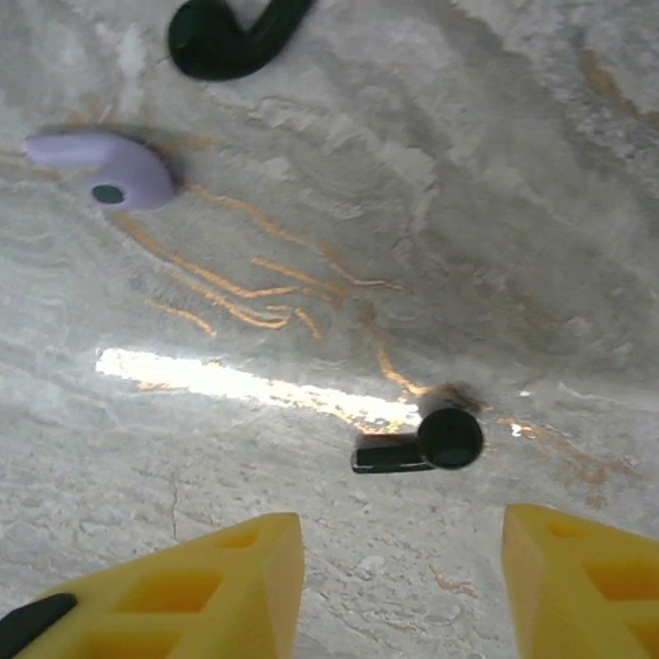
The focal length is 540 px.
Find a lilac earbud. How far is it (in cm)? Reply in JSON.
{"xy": [129, 181], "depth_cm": 10.3}
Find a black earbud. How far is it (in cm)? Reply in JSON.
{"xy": [209, 47], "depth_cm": 9.5}
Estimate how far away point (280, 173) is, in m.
0.113
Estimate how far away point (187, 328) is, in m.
0.126
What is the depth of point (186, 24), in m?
0.092
